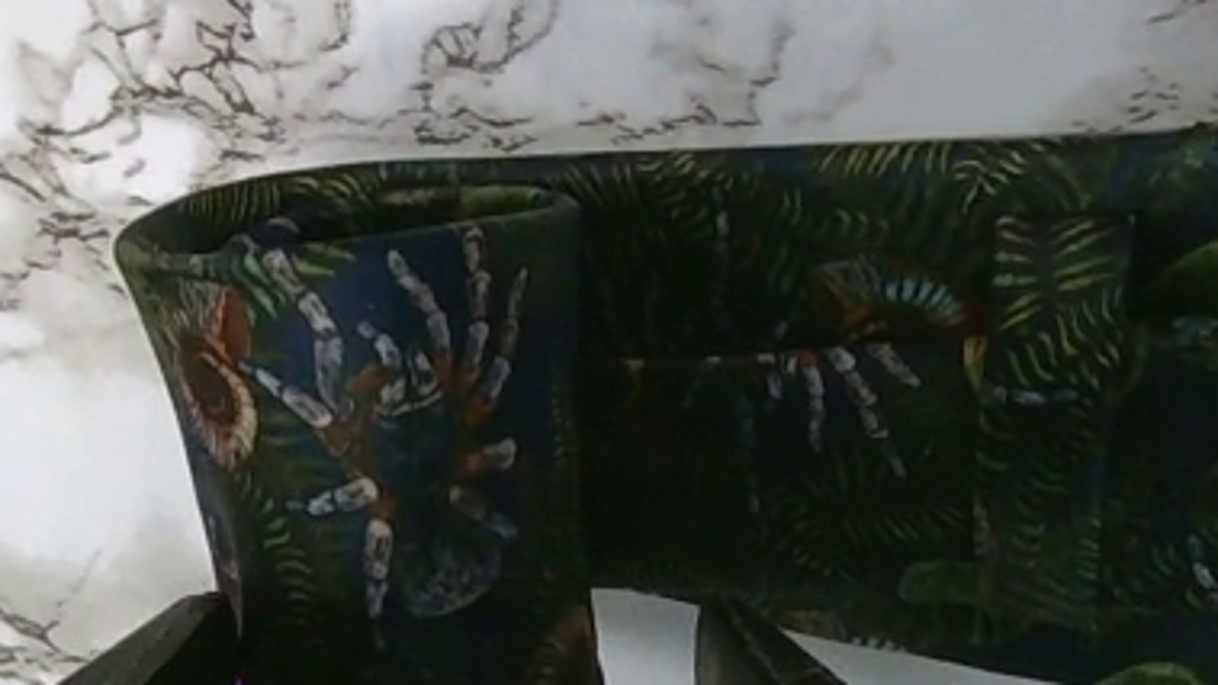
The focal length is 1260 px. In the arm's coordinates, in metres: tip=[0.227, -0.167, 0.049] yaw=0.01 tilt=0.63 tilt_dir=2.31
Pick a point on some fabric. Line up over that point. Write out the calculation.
Fabric: pixel (1119, 413)
Where the gripper would land: (456, 633)
Error right in the picture ≈ 0.065 m
Error up in the picture ≈ 0.032 m
Picture right, in the arm's axes = (cos(yaw), sin(yaw)) = (cos(0.01), sin(0.01)) = (1.000, 0.010)
Picture up, in the arm's axes = (-sin(yaw), cos(yaw)) = (-0.010, 1.000)
Move = error right × picture right + error up × picture up = 0.065 × (1.000, 0.010) + 0.032 × (-0.010, 1.000) = (0.065, 0.033) m
Target = tip + move = (0.227, -0.167) + (0.065, 0.033) = (0.292, -0.134) m
Length of the move = √(0.065² + 0.033²) = 0.073 m
Lined up to begin with (within 0.02 m)? 0.073 ≥ 0.02, so no
